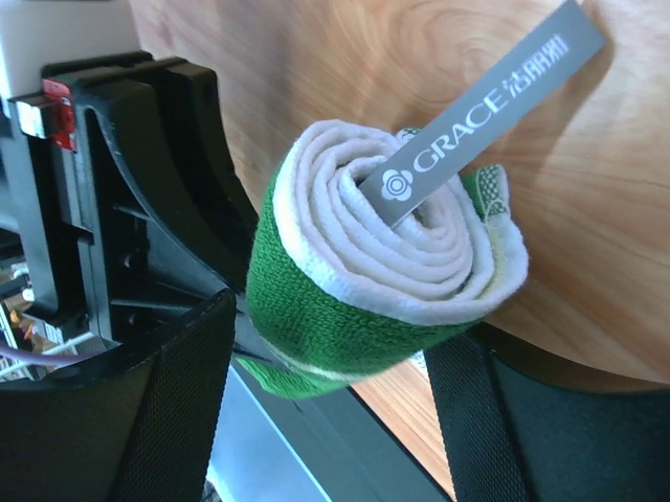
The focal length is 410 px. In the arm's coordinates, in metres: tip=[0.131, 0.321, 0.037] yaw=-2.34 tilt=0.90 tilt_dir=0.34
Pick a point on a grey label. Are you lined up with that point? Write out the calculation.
Grey label: at (566, 41)
Where the gripper would land if lowered vertically: (377, 278)
Error right in the picture ≈ 0.054 m
Error up in the picture ≈ 0.087 m
Picture right, in the arm's axes = (cos(yaw), sin(yaw)) = (cos(-2.34), sin(-2.34)) = (-0.696, -0.718)
Picture up, in the arm's axes = (-sin(yaw), cos(yaw)) = (0.718, -0.696)
Move = error right · picture right + error up · picture up = 0.054 · (-0.696, -0.718) + 0.087 · (0.718, -0.696) = (0.025, -0.099) m
New position = tip + move = (0.131, 0.321) + (0.025, -0.099) = (0.156, 0.222) m
Length of the move = √(0.025² + (-0.099)²) = 0.102 m
Lined up (within 0.02 m)? 0.102 ≥ 0.02, so no
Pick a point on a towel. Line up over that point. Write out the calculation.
Towel: at (352, 293)
Where the gripper would land if lowered vertically: (377, 278)
Error right in the picture ≈ 0.044 m (measured in the arm's xy plane; from this camera angle, the point appears left of the landing spot)
Error up in the picture ≈ 0.042 m (measured in the arm's xy plane; from this camera angle, the point appears below the landing spot)
Picture right, in the arm's axes = (cos(yaw), sin(yaw)) = (cos(-2.34), sin(-2.34)) = (-0.696, -0.718)
Picture up, in the arm's axes = (-sin(yaw), cos(yaw)) = (0.718, -0.696)
Move = error right · picture right + error up · picture up = 0.044 · (-0.696, -0.718) + 0.042 · (0.718, -0.696) = (0.000, -0.061) m
New position = tip + move = (0.131, 0.321) + (0.000, -0.061) = (0.131, 0.260) m
Length of the move = √(0.000² + (-0.061)²) = 0.061 m
Lined up to begin with (within 0.02 m)? 0.061 ≥ 0.02, so no
